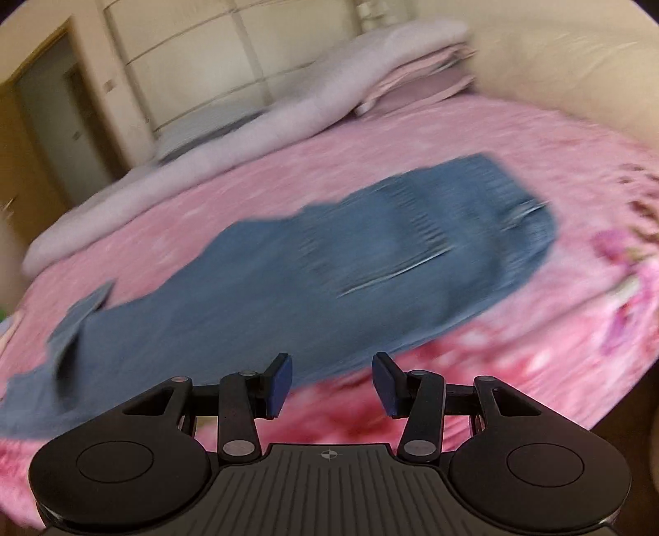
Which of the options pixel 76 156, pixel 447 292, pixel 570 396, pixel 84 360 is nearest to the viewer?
pixel 570 396

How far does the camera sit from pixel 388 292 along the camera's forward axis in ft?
0.811

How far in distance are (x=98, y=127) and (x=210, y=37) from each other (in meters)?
1.661

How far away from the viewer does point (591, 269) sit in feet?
0.694

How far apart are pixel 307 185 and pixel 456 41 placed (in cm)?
74.2

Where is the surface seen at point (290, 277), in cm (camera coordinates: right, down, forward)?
(-3.6, -0.6, 30.7)

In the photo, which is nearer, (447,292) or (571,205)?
(447,292)

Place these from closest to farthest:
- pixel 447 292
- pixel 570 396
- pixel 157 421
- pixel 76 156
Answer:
pixel 157 421 < pixel 570 396 < pixel 447 292 < pixel 76 156

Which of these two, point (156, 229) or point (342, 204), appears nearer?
point (342, 204)

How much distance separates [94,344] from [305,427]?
36.2 cm

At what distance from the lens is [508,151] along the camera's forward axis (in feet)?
1.443

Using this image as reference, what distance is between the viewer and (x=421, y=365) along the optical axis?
213mm

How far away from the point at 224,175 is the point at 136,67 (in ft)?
5.436

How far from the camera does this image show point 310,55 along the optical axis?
1693mm

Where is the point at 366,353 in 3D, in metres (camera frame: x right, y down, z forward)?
(0.029, 0.051, 0.219)

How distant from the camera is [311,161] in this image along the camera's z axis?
671 millimetres

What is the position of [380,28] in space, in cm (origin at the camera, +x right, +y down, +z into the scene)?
(20.2, -95.1, 84.8)

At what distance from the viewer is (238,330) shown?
0.945 ft

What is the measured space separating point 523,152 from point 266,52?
1.928 meters

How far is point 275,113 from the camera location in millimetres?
790

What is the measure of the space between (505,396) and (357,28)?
94.34 inches

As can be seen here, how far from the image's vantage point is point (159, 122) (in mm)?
1708
